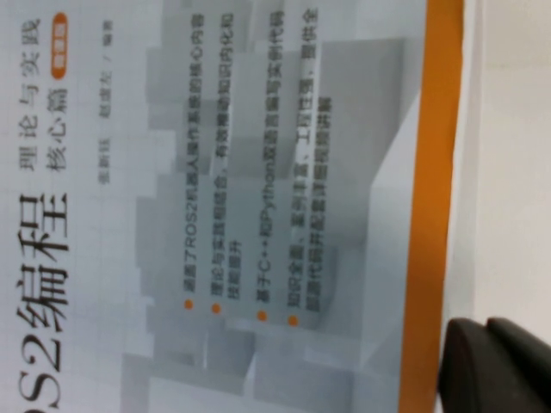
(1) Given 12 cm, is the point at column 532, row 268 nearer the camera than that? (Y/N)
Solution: N
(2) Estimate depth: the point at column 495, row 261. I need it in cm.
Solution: 21.1 cm
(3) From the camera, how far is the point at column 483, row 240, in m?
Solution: 0.212 m
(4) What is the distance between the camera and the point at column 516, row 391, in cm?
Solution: 8.5 cm
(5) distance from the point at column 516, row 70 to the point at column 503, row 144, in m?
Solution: 0.030 m
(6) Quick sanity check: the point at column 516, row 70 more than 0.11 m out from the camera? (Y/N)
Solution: Y
